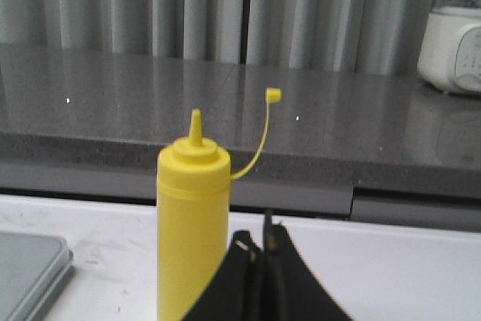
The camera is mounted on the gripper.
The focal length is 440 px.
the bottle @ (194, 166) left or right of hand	left
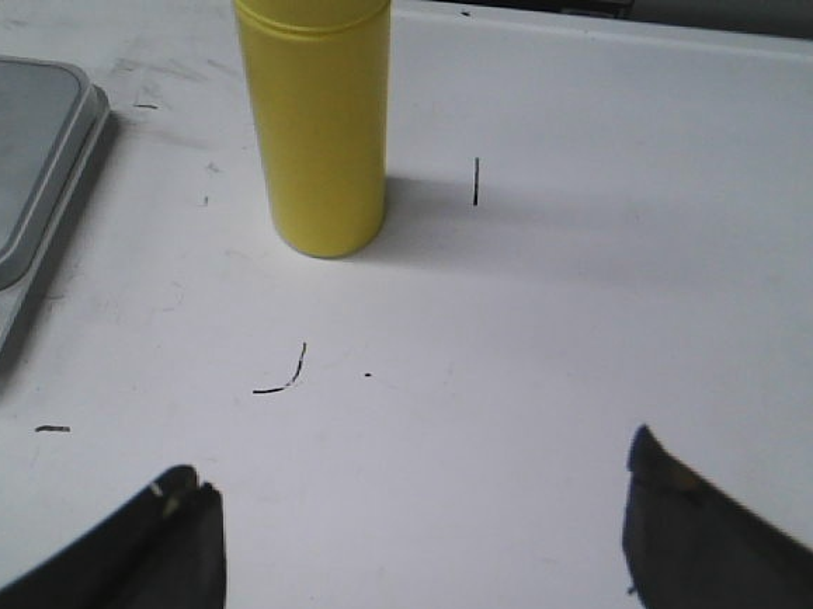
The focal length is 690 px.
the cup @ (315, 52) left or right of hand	left
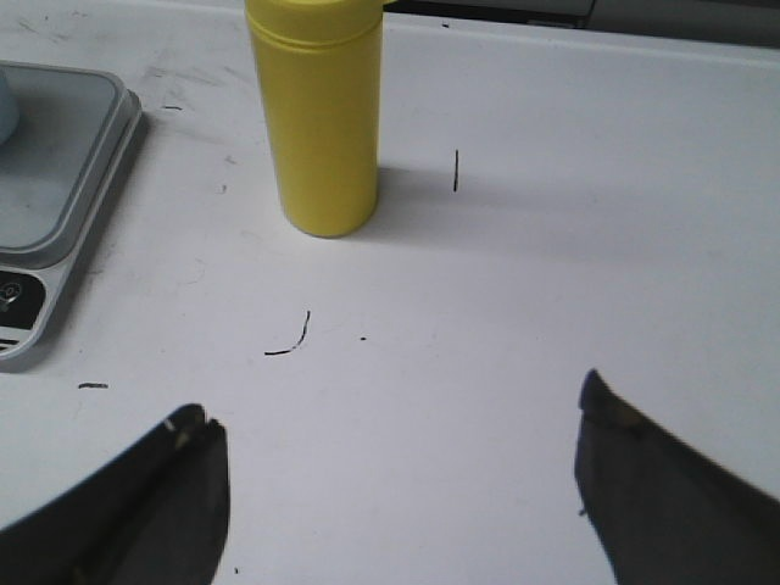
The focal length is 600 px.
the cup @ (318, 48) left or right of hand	left
